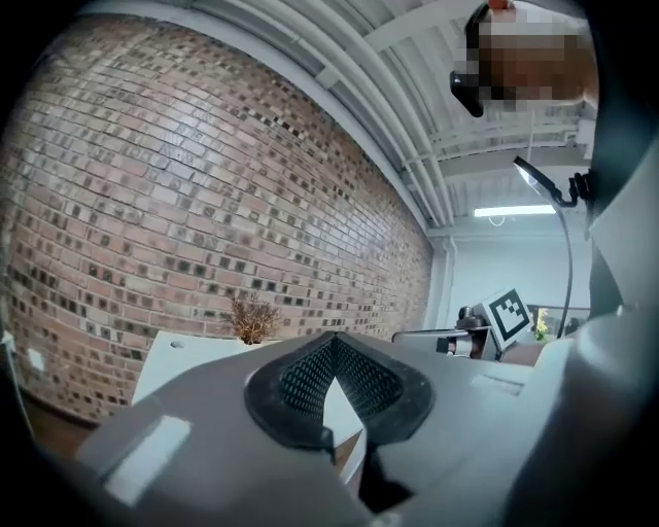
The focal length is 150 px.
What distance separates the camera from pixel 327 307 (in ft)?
3.316

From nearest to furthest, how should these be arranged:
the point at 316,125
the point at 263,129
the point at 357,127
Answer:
the point at 263,129 → the point at 316,125 → the point at 357,127

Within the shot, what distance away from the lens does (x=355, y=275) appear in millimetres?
1205

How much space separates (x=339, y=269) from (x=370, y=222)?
1.802 ft

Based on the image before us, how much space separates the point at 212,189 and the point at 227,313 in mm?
543

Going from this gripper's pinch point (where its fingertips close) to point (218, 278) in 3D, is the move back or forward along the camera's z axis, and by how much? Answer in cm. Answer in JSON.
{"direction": "forward", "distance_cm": 46.6}

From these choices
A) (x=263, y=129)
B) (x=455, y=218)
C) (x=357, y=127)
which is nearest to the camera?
(x=263, y=129)

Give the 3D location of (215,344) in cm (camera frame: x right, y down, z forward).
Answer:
(-48.3, 36.2, 51.4)

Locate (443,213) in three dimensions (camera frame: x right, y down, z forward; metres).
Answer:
(1.811, -0.720, 2.139)

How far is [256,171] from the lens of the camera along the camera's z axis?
0.663m

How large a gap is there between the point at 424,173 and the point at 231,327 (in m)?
2.160

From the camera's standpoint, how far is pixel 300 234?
2.795 feet

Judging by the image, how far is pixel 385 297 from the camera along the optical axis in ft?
5.128

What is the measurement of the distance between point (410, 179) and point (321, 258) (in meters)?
1.916

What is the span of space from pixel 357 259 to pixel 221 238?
36.81 inches

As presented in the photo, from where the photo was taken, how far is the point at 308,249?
2.931 ft

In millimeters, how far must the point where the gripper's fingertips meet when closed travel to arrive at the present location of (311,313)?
868

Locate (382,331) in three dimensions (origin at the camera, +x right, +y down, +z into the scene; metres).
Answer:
(0.565, 0.811, 1.561)

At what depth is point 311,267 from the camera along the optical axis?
35.93 inches

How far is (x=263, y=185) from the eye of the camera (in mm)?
692

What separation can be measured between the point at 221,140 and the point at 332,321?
1.227 m

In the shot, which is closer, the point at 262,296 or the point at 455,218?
the point at 262,296

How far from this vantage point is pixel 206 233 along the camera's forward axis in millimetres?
536

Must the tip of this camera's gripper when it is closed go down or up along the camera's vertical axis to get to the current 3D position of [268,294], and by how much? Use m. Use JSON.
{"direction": "down", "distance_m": 0.130}

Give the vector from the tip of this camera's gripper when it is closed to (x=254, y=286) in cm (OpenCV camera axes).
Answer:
(-36.8, 8.2, 57.7)

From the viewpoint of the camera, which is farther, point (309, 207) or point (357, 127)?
point (357, 127)

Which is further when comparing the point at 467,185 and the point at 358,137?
the point at 467,185
